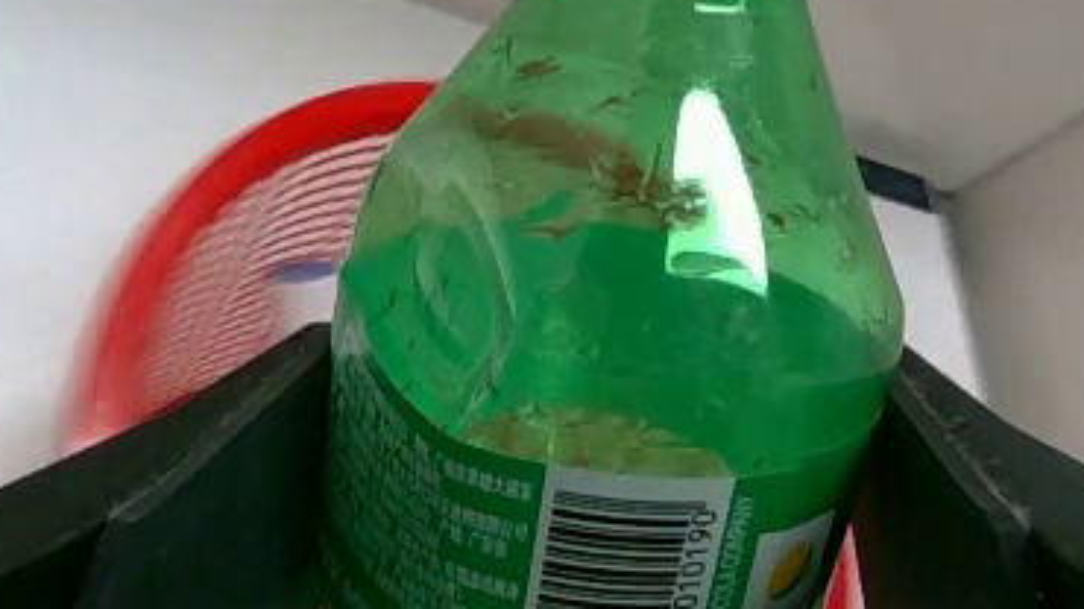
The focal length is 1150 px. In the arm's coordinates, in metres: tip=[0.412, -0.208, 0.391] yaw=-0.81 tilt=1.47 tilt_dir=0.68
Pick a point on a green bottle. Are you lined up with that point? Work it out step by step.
Green bottle: at (616, 329)
Where the gripper would land if lowered straight down: (595, 353)
Offset right in the image ≈ -0.024 m
Offset up in the image ≈ -0.020 m, after correcting for the viewing angle (in raw pixels, the point is above the landing spot)
Image right, in the arm's axes = (cos(yaw), sin(yaw)) = (cos(-0.81), sin(-0.81)) = (0.689, -0.724)
Image up, in the arm's axes = (-sin(yaw), cos(yaw)) = (0.724, 0.689)
Move = offset right * image right + offset up * image up = -0.024 * (0.689, -0.724) + (-0.020) * (0.724, 0.689) = (-0.031, 0.004) m
Goal = tip + move = (0.412, -0.208) + (-0.031, 0.004) = (0.381, -0.204) m
Distance to move = sqrt((-0.031)^2 + 0.004^2) = 0.031 m
Lined up (within 0.02 m)? 0.031 >= 0.02, so no
